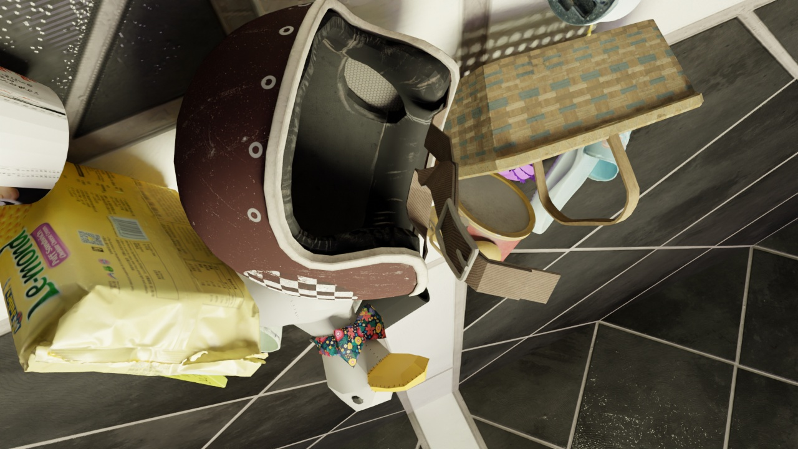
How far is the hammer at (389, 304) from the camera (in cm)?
71.6
